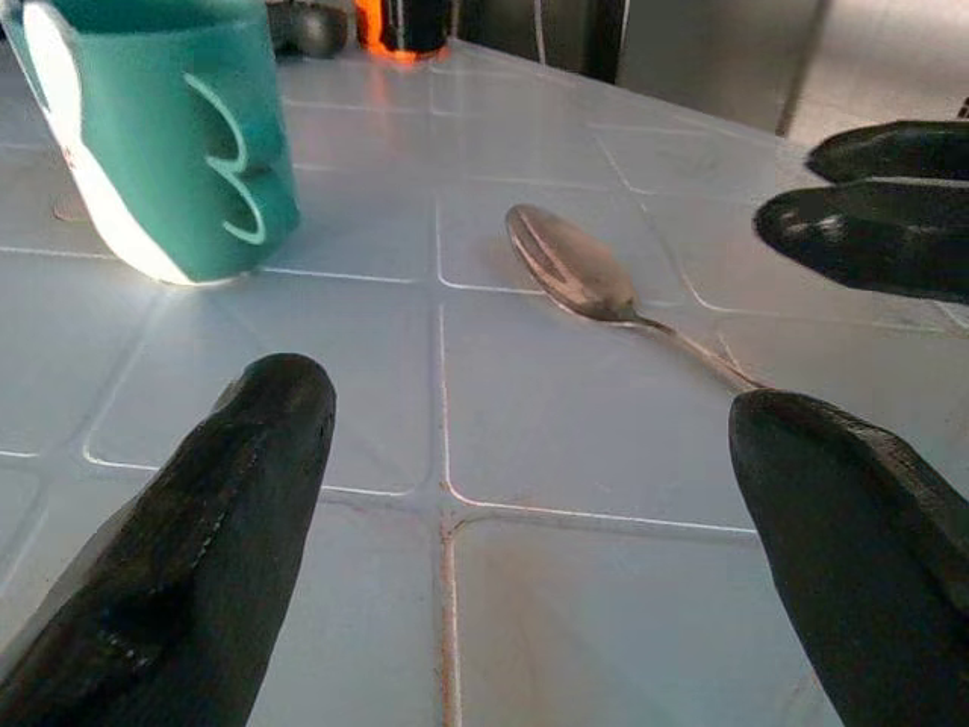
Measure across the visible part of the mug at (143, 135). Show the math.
Real span ≈ 7.3 cm
Edge pixels: (62, 148), (281, 113)
Span in pixels = √((281 - 62)² + (148 - 113)²) = 222 px
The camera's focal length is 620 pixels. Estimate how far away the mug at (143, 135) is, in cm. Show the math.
Distance from the camera = focal length × real span / span in pixels = 620 × 7.3 / 222 = 20.4 cm
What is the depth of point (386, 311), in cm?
23.9
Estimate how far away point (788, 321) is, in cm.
24.3
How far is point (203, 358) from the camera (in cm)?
21.5
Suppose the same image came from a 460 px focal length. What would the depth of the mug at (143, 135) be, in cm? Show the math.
Distance from the camera = focal length × real span / span in pixels = 460 × 7.3 / 222 = 15.1 cm
